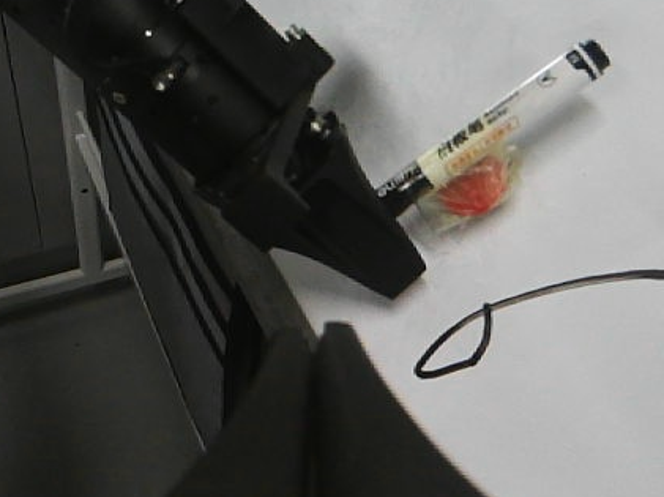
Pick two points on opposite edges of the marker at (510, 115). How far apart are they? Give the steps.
Real span ≈ 10.3 cm
Edge pixels: (385, 203), (602, 51)
Span in pixels = √((602 - 385)² + (203 - 51)²) = 265 px
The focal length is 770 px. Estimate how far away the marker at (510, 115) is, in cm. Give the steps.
Depth = focal length × real span / span in pixels = 770 × 10.3 / 265 = 29.9 cm
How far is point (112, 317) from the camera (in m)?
1.67
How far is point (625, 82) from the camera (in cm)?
30.6
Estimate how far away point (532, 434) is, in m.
0.28
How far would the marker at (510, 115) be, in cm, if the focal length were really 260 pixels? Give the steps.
Depth = focal length × real span / span in pixels = 260 × 10.3 / 265 = 10.1 cm
